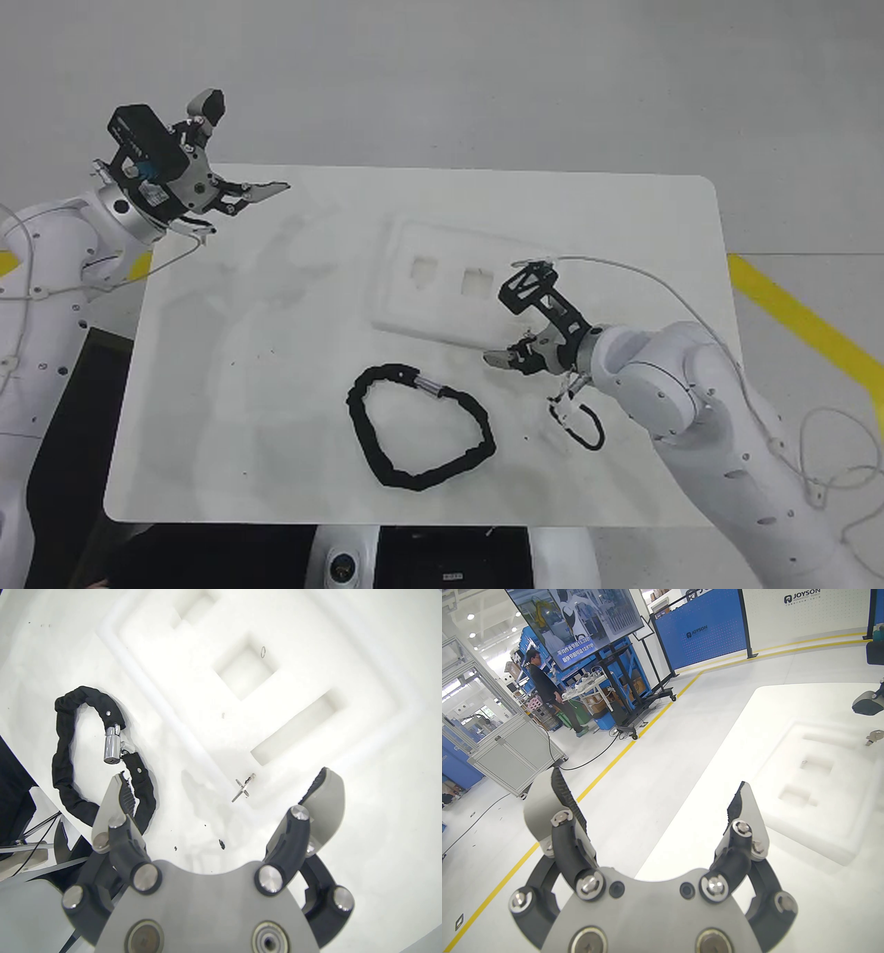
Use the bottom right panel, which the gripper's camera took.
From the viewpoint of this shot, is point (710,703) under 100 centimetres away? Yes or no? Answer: no
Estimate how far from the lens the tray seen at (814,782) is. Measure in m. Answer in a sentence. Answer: From the viewpoint of this photo, the tray seen at (814,782) is 0.292 metres away.
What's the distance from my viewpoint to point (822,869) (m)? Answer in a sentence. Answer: Measured from the camera, point (822,869) is 0.227 metres away.
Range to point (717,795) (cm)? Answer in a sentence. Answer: The camera sees point (717,795) at a depth of 39.0 centimetres.
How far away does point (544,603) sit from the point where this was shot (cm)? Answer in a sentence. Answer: Measured from the camera, point (544,603) is 139.1 centimetres away.
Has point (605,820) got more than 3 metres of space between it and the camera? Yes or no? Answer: no
